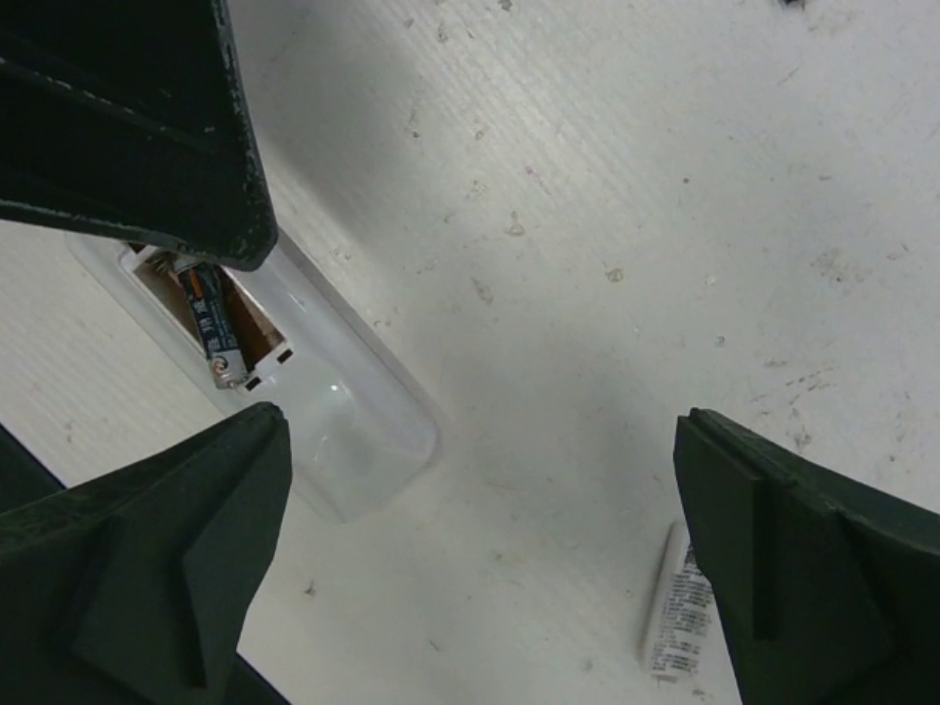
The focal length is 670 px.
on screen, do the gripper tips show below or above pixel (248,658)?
The gripper tips appear above pixel (248,658) in the 2D image.
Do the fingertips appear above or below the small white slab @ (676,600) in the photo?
The fingertips appear above the small white slab @ (676,600) in the photo.
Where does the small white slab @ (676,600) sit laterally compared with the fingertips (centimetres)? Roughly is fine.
Close to 7 cm to the right.
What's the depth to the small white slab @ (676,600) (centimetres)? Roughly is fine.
Maybe 24 cm.
